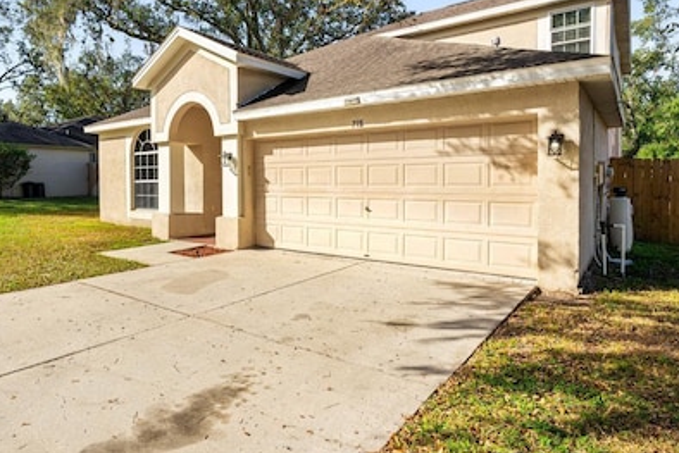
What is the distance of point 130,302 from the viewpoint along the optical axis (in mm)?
6086

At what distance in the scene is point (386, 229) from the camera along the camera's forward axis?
8.88m

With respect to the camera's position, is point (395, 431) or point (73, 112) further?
point (73, 112)

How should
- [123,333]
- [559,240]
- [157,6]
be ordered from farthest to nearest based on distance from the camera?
[157,6] → [559,240] → [123,333]

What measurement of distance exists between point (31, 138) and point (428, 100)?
83.6 ft

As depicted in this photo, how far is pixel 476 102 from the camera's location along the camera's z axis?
7662 mm

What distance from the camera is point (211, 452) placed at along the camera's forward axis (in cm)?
304

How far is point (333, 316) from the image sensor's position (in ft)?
19.2

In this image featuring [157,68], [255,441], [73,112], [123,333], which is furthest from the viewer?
[73,112]

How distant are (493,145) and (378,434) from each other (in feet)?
18.2

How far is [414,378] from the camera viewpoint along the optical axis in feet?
14.1

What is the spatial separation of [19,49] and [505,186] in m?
36.1

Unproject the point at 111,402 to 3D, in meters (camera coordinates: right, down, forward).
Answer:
(-1.76, 1.34, 3.55)

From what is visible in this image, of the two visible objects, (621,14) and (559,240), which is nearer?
(559,240)

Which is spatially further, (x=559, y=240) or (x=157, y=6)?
(x=157, y=6)

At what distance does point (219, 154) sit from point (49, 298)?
23.9ft

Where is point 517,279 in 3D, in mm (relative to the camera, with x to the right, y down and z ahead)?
(2629, 768, 7726)

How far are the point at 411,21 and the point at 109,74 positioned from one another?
22.1m

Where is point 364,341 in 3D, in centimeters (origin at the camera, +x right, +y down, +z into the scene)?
(22, 116, 506)

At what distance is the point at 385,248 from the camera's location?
8.96m

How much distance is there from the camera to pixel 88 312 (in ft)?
18.3

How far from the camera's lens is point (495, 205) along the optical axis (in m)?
7.80

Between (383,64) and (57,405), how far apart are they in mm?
8538
